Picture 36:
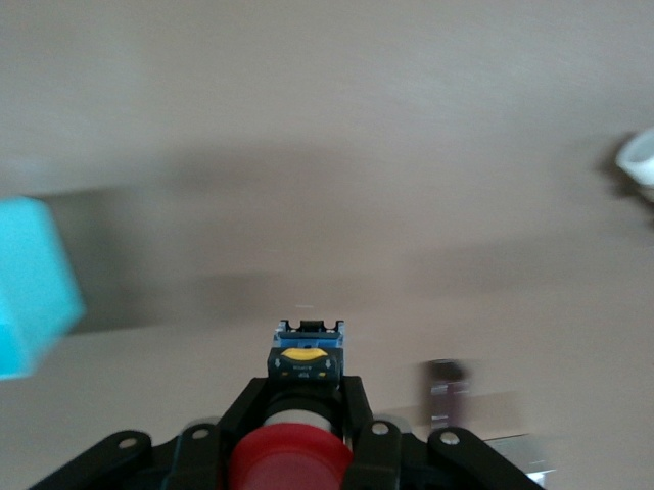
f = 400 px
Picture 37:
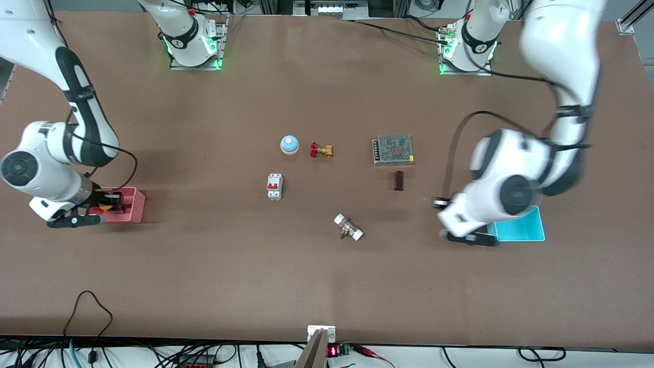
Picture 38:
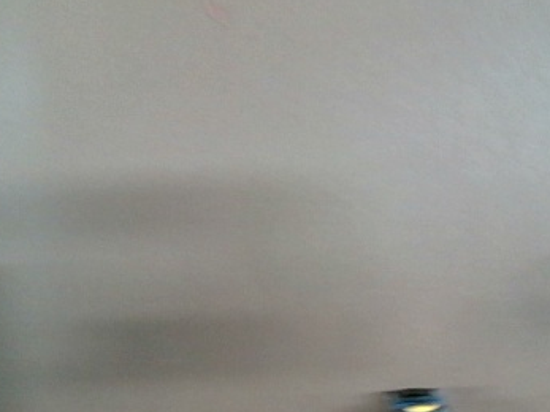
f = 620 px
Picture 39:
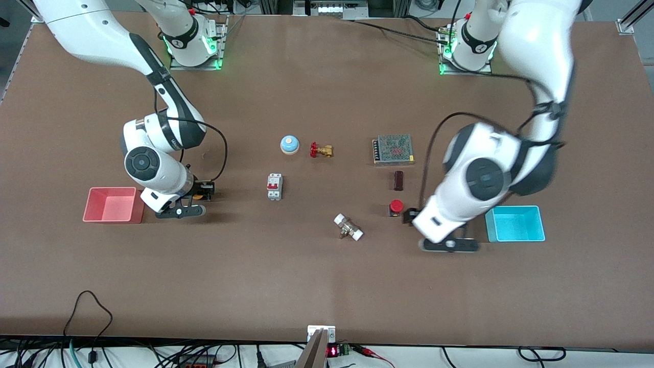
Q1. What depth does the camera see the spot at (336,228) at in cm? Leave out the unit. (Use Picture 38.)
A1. 35.5

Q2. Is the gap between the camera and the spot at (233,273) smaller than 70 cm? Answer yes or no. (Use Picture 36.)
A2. Yes.

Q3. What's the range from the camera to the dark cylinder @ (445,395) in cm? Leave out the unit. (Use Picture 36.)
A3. 30.8

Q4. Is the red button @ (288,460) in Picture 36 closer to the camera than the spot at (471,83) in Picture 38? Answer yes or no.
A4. Yes.

